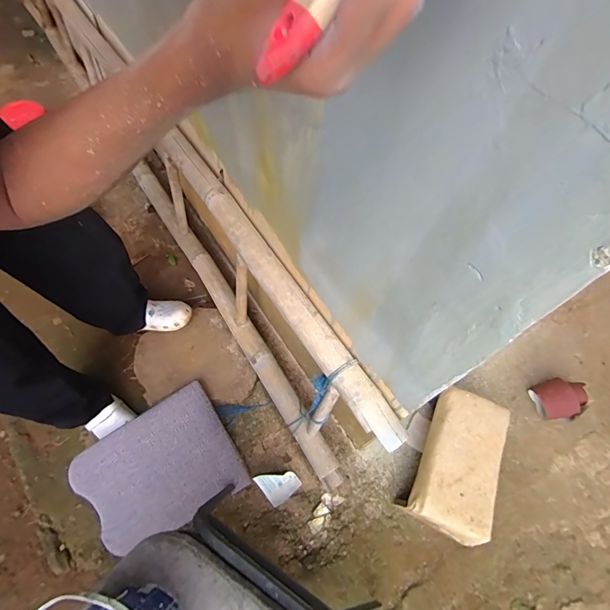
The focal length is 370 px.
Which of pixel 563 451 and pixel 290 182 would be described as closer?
pixel 290 182

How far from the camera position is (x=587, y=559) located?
97.4 cm

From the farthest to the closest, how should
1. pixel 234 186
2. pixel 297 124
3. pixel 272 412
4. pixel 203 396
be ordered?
pixel 272 412 > pixel 203 396 > pixel 234 186 > pixel 297 124

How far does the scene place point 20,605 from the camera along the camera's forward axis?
0.905 meters

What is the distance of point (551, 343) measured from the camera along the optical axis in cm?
125.0

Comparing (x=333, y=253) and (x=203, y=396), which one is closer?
(x=333, y=253)

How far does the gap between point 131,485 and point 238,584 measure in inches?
19.48

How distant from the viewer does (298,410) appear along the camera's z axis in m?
1.018

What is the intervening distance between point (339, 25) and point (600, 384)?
4.705ft

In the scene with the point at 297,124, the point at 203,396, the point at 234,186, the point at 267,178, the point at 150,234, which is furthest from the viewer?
the point at 150,234

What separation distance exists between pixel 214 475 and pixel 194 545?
1.326 feet

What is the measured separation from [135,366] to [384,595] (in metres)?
0.895

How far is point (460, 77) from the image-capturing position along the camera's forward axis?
28.5 cm

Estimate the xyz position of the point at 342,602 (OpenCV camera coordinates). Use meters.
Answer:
(0.092, 0.732, 0.910)

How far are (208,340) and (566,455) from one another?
112.5 cm

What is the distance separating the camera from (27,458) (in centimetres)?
104.4

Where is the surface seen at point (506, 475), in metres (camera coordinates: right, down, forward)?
(0.577, 0.488, 1.062)

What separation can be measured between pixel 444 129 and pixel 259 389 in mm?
967

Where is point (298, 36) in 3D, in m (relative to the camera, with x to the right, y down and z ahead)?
(-0.003, -0.125, 0.172)

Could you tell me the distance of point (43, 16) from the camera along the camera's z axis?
6.195 ft

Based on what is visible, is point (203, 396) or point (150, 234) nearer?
point (203, 396)

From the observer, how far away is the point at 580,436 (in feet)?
3.658

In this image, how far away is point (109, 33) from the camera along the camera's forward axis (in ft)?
4.054
